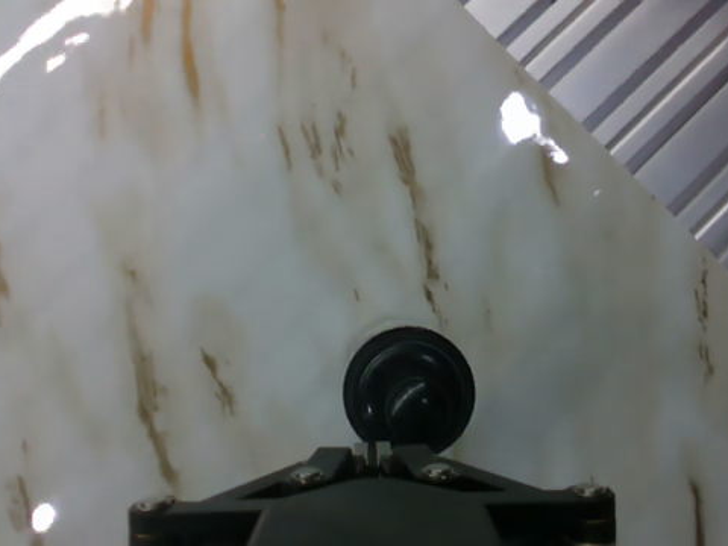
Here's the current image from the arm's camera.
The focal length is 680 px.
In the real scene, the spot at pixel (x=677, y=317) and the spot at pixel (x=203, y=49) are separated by thirty-five centimetres, point to point.
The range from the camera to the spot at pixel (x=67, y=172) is forty-three centimetres.
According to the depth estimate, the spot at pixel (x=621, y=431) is forty-four centimetres from the camera.
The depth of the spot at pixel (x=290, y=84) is forty-four centimetres.
